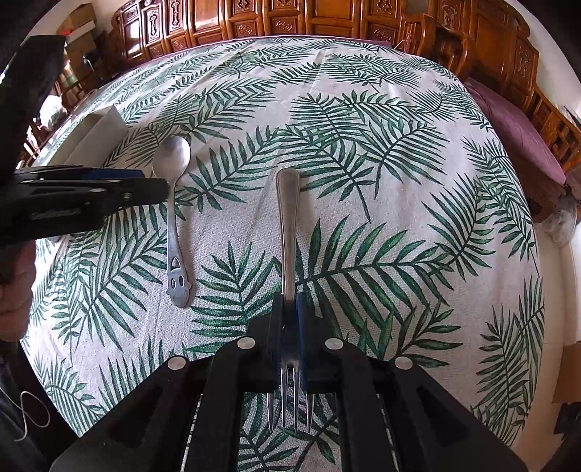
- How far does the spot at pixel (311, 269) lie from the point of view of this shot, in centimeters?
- approx. 13.7 centimeters
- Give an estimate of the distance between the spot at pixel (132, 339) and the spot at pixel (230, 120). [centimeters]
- approx. 22.8 centimeters
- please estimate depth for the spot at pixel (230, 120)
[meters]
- approx. 0.211 meters
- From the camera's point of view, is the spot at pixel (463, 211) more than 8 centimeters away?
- yes
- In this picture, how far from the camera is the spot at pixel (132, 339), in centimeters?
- approx. 12.2 centimeters
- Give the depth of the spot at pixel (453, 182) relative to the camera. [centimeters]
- approx. 16.0 centimeters
